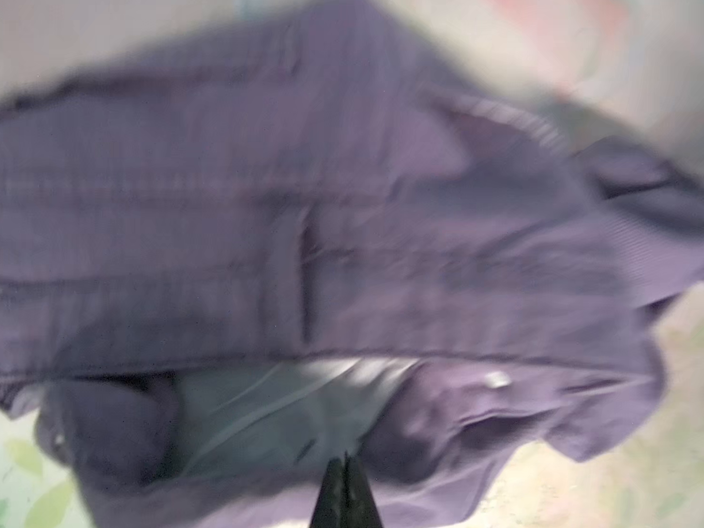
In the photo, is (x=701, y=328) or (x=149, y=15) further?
(x=701, y=328)

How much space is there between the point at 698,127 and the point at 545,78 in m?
0.15

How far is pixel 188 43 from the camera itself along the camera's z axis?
16.3cm

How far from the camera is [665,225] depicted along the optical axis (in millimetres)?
216

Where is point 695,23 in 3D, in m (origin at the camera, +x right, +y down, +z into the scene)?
(0.254, -0.167, 0.250)

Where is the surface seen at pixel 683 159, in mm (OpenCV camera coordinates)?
(262, -77, 263)

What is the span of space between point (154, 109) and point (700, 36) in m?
0.38

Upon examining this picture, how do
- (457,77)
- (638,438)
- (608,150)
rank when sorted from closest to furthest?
(457,77), (608,150), (638,438)

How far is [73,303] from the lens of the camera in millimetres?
147

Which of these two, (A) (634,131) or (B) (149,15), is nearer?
(B) (149,15)

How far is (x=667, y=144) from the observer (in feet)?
0.84

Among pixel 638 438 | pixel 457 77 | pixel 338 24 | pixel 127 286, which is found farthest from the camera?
pixel 638 438

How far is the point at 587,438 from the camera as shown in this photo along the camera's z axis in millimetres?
234

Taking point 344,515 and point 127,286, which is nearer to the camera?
point 344,515

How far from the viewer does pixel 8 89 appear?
14.7cm

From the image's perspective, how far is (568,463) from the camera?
275 mm

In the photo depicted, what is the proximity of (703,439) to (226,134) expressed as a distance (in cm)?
49.7

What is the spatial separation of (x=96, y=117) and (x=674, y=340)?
45.2 cm

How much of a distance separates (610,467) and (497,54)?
340 mm

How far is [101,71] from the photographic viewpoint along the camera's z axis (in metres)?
0.15

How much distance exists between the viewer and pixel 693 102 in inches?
10.18

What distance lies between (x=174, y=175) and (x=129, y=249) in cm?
3.9

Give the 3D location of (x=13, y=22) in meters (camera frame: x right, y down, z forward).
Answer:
(-0.154, -0.103, 0.146)
